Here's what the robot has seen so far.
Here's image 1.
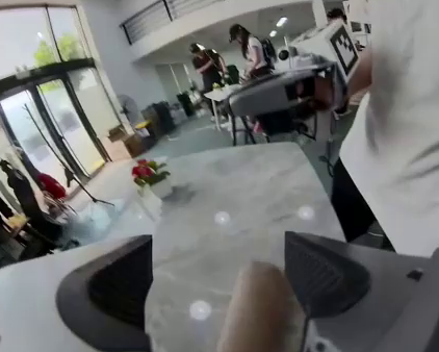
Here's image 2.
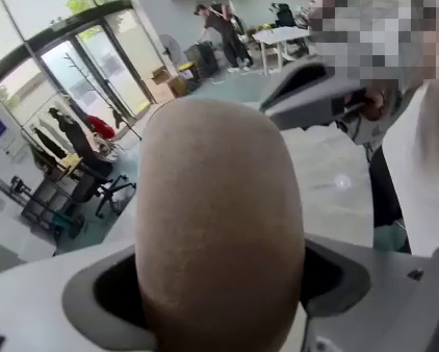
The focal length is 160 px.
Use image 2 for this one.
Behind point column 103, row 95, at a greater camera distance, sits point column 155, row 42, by 61 centimetres.
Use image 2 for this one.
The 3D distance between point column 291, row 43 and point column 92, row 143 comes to 469 centimetres.
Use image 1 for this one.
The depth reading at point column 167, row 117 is 444 centimetres.
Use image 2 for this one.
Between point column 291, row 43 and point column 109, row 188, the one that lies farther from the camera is point column 291, row 43.
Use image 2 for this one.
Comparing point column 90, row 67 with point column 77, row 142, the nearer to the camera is point column 77, row 142.
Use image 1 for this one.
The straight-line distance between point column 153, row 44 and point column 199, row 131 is 317 centimetres.
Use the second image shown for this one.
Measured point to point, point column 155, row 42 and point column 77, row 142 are 383 centimetres apart.
